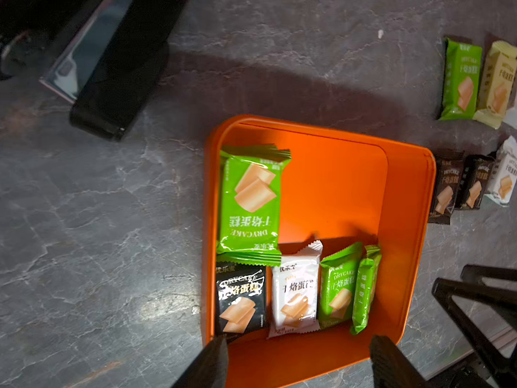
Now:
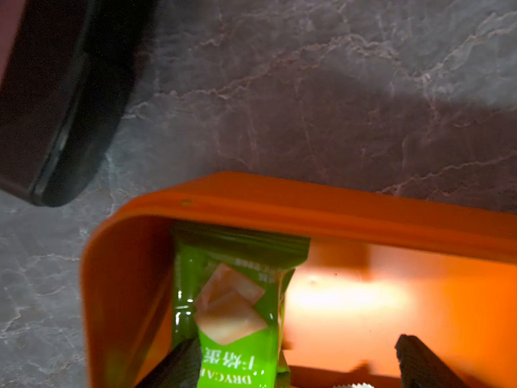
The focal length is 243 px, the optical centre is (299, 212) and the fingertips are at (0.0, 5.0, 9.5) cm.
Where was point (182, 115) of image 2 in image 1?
[199, 86]
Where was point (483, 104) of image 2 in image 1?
[349, 91]
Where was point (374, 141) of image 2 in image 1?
[306, 107]
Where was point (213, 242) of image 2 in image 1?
[247, 152]
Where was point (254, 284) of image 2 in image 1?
[269, 172]
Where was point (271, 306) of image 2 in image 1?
[278, 184]
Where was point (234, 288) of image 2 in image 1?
[258, 176]
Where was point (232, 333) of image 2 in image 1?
[257, 204]
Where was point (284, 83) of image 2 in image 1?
[260, 72]
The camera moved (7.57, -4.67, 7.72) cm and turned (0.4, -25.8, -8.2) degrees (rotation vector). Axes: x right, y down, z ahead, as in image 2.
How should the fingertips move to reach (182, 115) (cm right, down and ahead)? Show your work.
In image 1: (199, 86)
Lens distortion: small
With the camera's turn undone = (199, 86) rotated by (-0.4, 25.8, 8.2) degrees = (331, 91)
Disparity in x = 331 - 182 = 149 px
Pixels from centre = 331 - 299 = 32 px
Depth = (focal length · move right - pixels from centre · move ahead) / disparity = (243 · 7.57 - 32 · 7.72) / 149 = (1839.51 - 247.04) / 149 = 1592.47 / 149 = 10.7 cm
Right of the camera ≈ -5.2 cm
Down from the camera ≈ -4.0 cm
Offset = (right, down, depth) - fingertips = (-5.2, -4.0, 10.7) - (0.0, 5.0, 9.5) = (-5.2, -9.0, 1.2) cm
Between the fingers? no
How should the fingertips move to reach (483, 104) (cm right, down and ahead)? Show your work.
In image 1: (349, 91)
Lens distortion: small, but non-square pixels can throw off triangulation
Estimated depth ≈ 10.2 cm
Right of the camera ≈ 7.8 cm
Down from the camera ≈ -4.3 cm
Offset = (right, down, depth) - fingertips = (7.8, -4.3, 10.2) - (0.0, 5.0, 9.5) = (7.8, -9.3, 0.7) cm
Between the fingers? no
